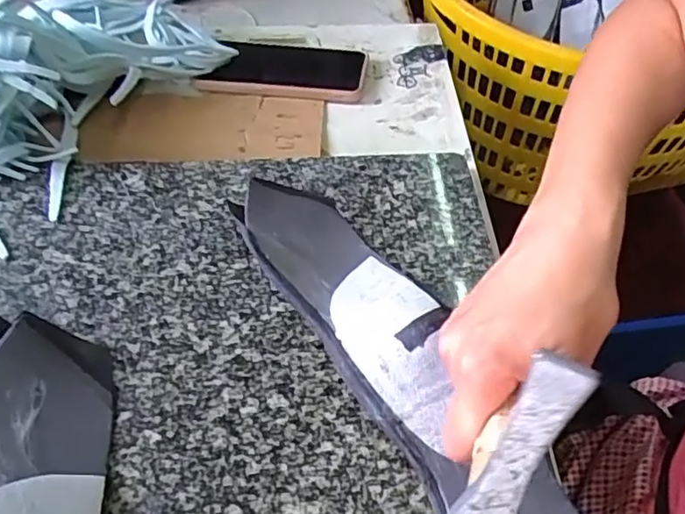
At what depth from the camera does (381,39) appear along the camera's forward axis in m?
0.649

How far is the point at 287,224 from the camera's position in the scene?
16.71 inches

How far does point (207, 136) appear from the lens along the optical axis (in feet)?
1.767

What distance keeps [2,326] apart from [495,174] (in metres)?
0.682

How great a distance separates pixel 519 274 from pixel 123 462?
0.758ft

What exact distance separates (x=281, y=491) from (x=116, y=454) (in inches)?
3.64

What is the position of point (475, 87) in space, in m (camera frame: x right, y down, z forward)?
(0.168, -0.214, 0.770)

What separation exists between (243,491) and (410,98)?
39.5 centimetres

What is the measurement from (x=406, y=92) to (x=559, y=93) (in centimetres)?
22.2

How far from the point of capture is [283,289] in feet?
1.309

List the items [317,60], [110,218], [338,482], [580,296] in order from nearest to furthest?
[580,296], [338,482], [110,218], [317,60]

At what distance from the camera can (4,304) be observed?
40.4 centimetres

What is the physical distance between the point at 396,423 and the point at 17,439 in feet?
0.649

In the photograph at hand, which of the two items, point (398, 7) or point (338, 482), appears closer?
point (338, 482)

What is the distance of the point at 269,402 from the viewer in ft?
1.167

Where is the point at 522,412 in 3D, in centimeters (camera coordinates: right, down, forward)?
(6.5, 5.6, 22.0)

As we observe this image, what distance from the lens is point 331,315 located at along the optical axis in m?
0.380

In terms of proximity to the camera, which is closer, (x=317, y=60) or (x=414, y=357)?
(x=414, y=357)

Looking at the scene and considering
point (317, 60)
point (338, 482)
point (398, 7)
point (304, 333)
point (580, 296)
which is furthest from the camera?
point (398, 7)

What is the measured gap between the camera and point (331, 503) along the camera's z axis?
31.8cm

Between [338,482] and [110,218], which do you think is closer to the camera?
[338,482]

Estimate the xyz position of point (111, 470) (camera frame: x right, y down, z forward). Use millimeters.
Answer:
(-122, 113, 331)

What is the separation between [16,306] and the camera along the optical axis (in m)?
0.403
